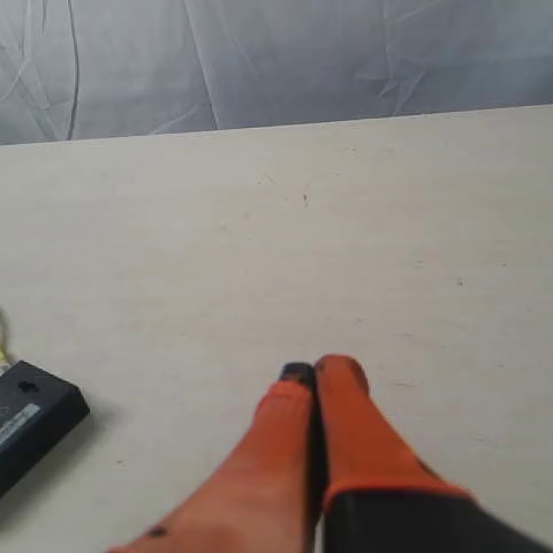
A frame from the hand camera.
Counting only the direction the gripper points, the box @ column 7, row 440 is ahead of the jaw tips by 16.0 cm.
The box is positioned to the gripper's left.
